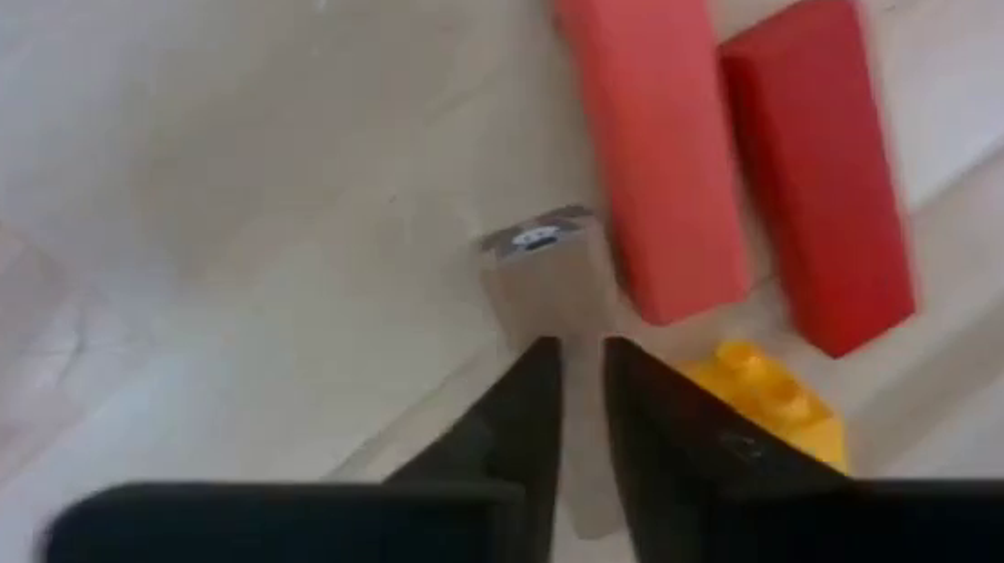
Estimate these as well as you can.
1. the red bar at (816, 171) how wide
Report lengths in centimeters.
2.8 cm
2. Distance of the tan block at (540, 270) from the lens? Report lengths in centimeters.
10.9 cm
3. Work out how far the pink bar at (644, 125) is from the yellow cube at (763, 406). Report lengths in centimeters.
6.2 cm
